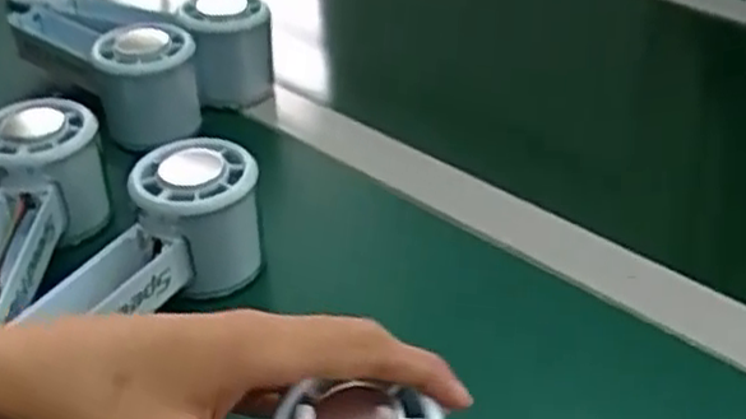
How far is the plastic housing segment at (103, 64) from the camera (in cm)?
56.0
